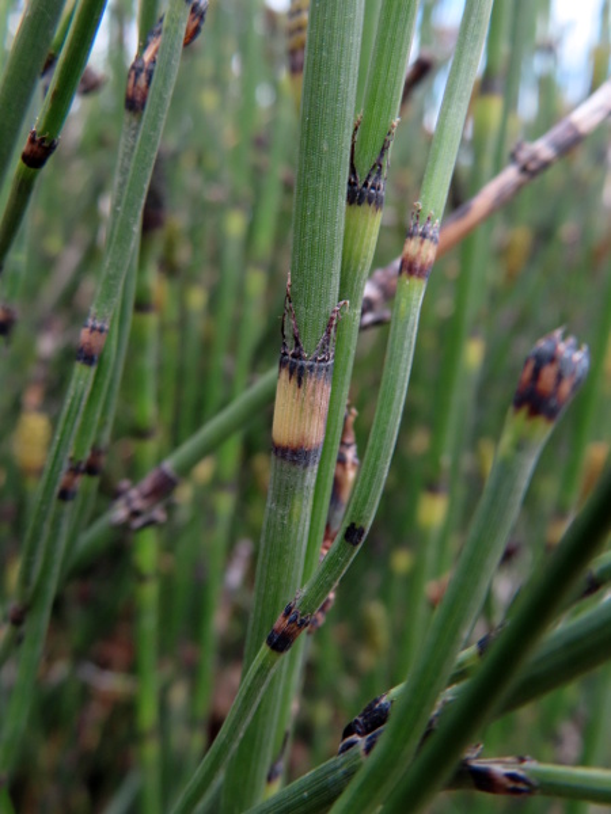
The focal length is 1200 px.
distance the dark node near (372, 177) to the yellow bud near (31, 442) (cm)	13
the dark node near (372, 177) z distance from camera (cm)	15
sensor-to-orange-brown marking on stem near (303, 392) distance (cm)	15
